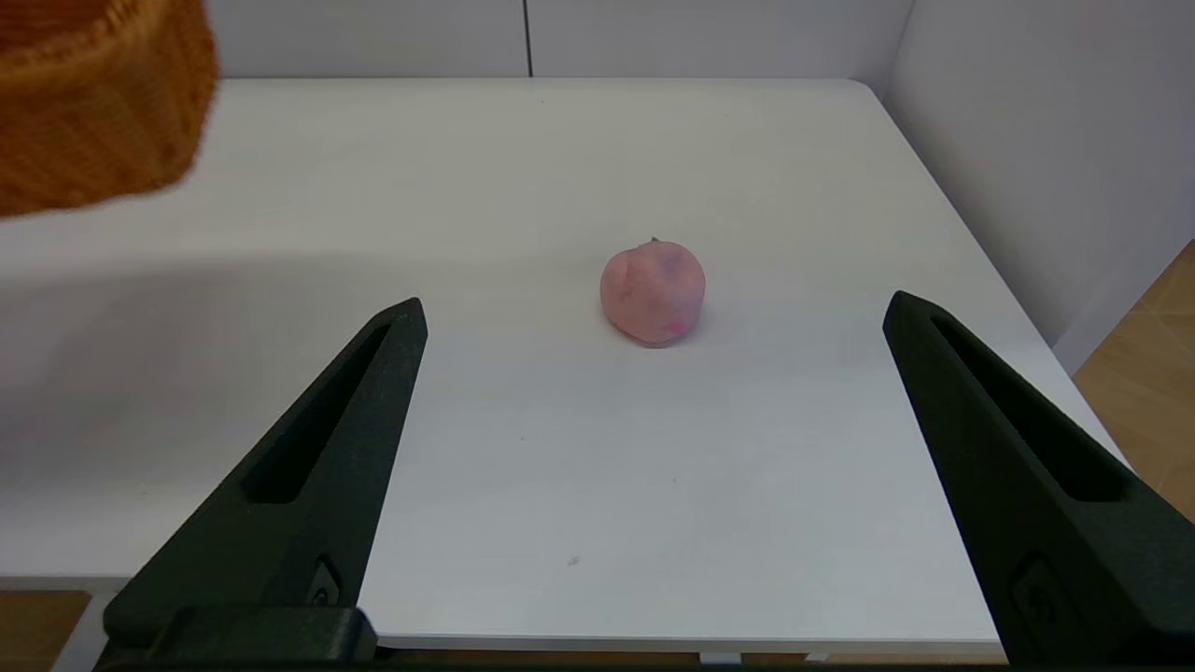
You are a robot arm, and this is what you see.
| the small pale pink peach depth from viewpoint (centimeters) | 36 |
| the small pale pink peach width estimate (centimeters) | 7 |
